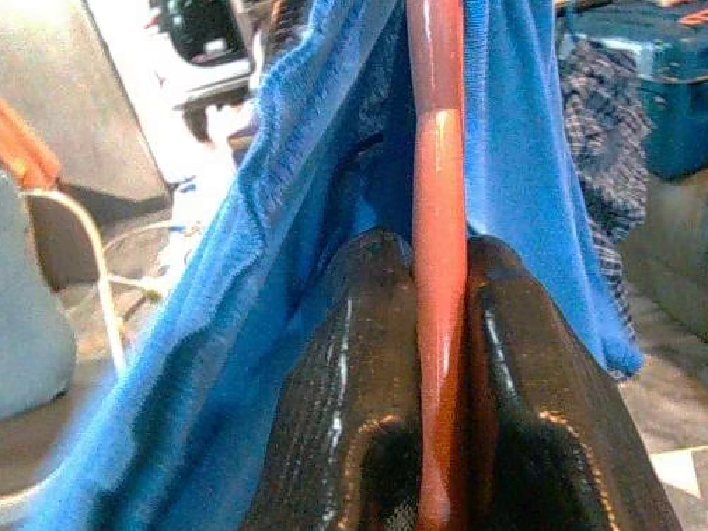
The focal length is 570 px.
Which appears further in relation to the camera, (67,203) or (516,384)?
(67,203)

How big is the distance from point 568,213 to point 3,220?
39.61 inches

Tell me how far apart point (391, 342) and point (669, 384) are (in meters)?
1.272

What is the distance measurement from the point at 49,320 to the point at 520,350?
40.77 inches

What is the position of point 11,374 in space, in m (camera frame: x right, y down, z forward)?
(-0.549, 0.175, 0.948)

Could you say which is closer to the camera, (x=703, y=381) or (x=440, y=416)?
(x=440, y=416)

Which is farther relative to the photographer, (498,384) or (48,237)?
(48,237)

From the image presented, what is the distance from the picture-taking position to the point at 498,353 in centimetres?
6.5

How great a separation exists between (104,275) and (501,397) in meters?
1.029

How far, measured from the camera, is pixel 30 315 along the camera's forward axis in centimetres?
94.4

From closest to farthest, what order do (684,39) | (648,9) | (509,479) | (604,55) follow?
(509,479) < (604,55) < (684,39) < (648,9)

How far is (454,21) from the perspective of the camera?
0.306 ft

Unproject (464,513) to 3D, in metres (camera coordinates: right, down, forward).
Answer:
(0.013, 0.028, 0.065)

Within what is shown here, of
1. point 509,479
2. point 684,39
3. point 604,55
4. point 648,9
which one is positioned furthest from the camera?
point 648,9

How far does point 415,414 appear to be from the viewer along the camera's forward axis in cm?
6.1

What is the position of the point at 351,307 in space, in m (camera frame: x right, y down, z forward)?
(0.000, 0.005, 0.068)

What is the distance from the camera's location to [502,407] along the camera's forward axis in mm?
60

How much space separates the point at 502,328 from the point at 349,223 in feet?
0.251

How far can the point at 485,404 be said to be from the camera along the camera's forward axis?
0.063m

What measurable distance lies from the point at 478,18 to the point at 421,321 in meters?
0.069

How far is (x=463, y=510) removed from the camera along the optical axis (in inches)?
2.58

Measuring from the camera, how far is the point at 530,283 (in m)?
0.074

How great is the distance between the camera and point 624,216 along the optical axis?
0.724 m
